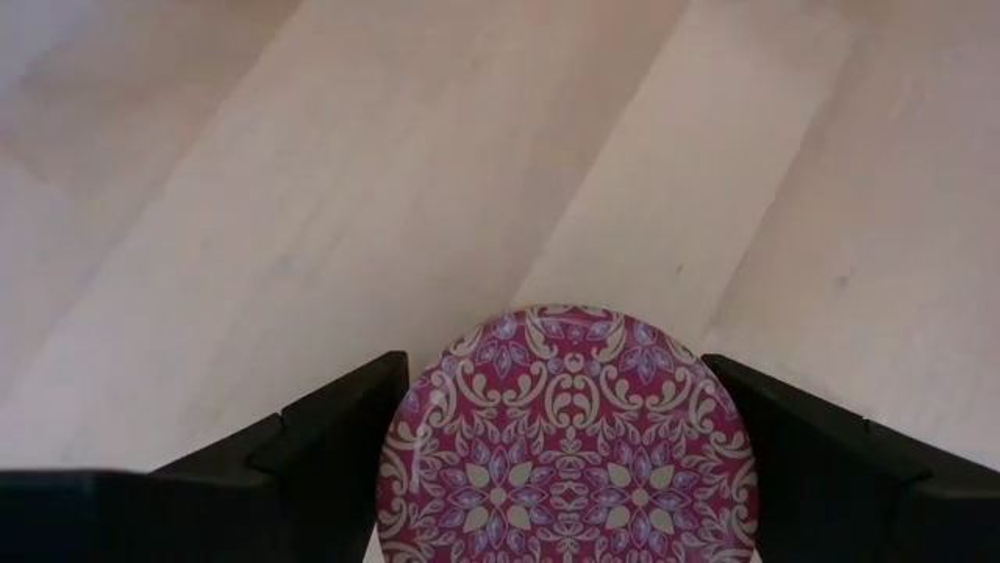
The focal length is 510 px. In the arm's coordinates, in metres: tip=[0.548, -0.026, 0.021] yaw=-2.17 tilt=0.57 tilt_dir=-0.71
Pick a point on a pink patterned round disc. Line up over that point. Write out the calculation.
Pink patterned round disc: at (571, 446)
Spot straight below the gripper: (551, 375)
Offset right in the image ≈ -0.002 m
Offset up in the image ≈ -0.013 m
Image right, in the arm's axes = (cos(yaw), sin(yaw)) = (cos(-2.17), sin(-2.17)) = (-0.564, -0.826)
Image up, in the arm's axes = (-sin(yaw), cos(yaw)) = (0.826, -0.564)
Move = offset right * image right + offset up * image up = -0.002 * (-0.564, -0.826) + (-0.013) * (0.826, -0.564) = (-0.010, 0.009) m
Goal = tip + move = (0.548, -0.026) + (-0.010, 0.009) = (0.538, -0.017) m
Distance to move = sqrt((-0.010)^2 + 0.009^2) = 0.013 m
Already lined up (within 0.02 m)? 0.013 < 0.02, so yes
